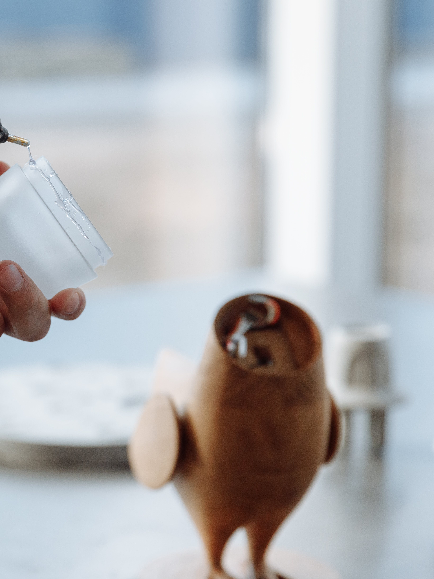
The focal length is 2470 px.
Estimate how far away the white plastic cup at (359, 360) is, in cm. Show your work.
Endpoints: (360, 322), (360, 388)
Physical span ≈ 5.1 cm
Span in the image = 388 - 322 = 66 px
Distance = focal length × physical span / span in the image = 2470 × 5.1 / 66 = 190.9 cm
